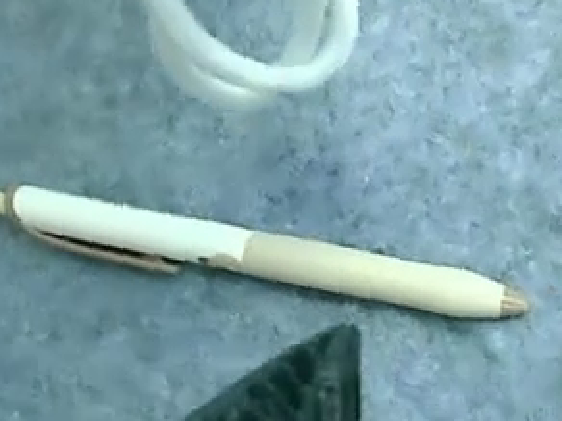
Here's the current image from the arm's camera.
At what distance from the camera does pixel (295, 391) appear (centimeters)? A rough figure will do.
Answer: About 11 cm.
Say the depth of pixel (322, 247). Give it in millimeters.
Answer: Pixel (322, 247) sits about 206 mm away.
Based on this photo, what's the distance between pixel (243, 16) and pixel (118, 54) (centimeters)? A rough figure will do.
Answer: Straight line: 4 cm.
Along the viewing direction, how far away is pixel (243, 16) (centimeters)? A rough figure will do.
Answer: It's roughly 22 cm from the lens.
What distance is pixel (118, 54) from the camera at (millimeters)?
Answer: Maybe 236 mm.
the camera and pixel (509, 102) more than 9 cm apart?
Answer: yep
